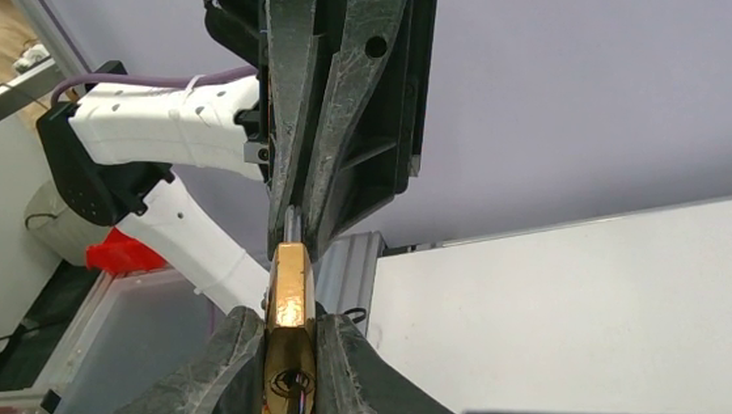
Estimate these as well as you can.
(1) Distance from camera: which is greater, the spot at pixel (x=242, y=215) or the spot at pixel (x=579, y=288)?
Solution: The spot at pixel (x=242, y=215)
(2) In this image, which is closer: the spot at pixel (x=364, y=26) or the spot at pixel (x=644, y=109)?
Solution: The spot at pixel (x=364, y=26)
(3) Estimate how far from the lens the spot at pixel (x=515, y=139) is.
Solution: About 757 millimeters
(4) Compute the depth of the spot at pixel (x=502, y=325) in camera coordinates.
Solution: About 684 millimeters
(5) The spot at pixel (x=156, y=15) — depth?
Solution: About 692 millimeters
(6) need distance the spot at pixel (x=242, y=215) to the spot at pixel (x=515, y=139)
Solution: About 431 millimeters
